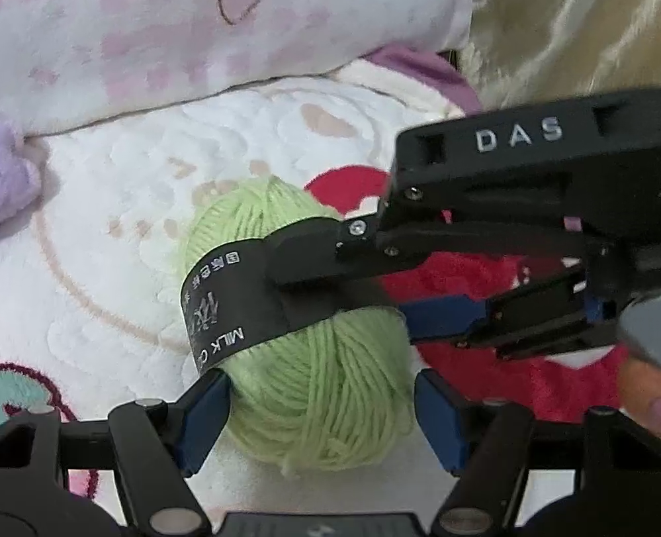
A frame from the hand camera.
**Question:** Depth estimate for the green yarn ball near (325, 391), please. I need it in m. A rough figure will do. Format: JSON
**Answer:** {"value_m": 0.15}

**Question:** the depth at the point at (357, 10) (m)? A rough figure will do. Format: JSON
**Answer:** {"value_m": 0.31}

**Question:** How much more depth does the point at (638, 39) have than the point at (560, 393) (m)? A rough figure will do. Format: JSON
**Answer:** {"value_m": 0.28}

**Question:** Guess how far the point at (353, 322) is from the lens. I need it in m. A rough figure will do. Format: JSON
**Answer:** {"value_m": 0.16}

**Question:** From where this photo was taken, how far away is the point at (193, 60) (m)? A rough figure will do. Format: JSON
**Answer:** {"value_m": 0.27}

**Question:** Which is nearer to the camera, would you say: the point at (333, 457) or the point at (411, 97)? Format: JSON
**Answer:** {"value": "point at (333, 457)"}

